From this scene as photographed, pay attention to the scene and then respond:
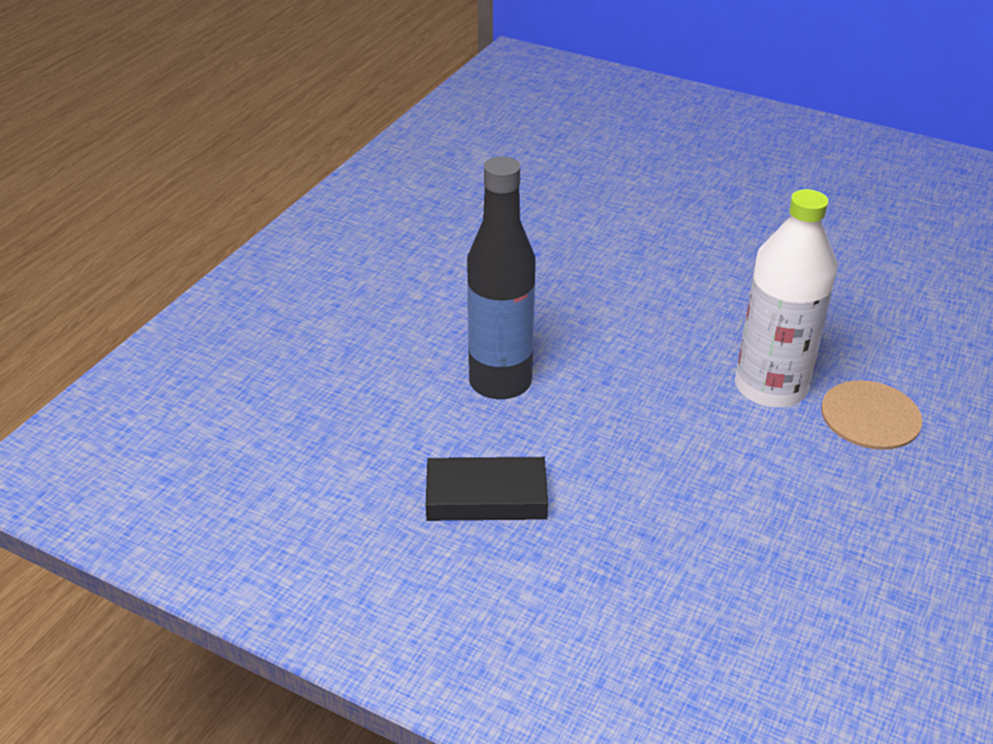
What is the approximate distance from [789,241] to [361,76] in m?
2.107

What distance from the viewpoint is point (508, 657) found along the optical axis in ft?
2.866

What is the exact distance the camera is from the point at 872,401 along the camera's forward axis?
108.4 cm

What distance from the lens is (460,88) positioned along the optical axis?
1.557 metres

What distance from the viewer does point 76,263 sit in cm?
230.5

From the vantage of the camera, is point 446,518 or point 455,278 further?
point 455,278

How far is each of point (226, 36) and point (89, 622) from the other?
74.65 inches

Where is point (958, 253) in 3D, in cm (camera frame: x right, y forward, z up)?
(50.0, 127.3, 12.9)

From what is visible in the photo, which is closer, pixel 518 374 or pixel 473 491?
pixel 473 491

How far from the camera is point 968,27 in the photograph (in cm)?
136.6

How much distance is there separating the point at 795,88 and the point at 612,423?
66.8 cm

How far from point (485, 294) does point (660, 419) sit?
0.662 ft

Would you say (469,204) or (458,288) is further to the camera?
(469,204)

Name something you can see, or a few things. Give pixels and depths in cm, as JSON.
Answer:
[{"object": "coaster", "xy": [871, 415], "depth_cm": 107.0}]

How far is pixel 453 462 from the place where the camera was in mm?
998

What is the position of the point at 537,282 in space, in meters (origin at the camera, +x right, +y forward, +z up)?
(0.043, 1.230, 0.094)

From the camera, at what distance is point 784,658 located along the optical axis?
874 millimetres

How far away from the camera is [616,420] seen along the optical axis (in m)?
1.069
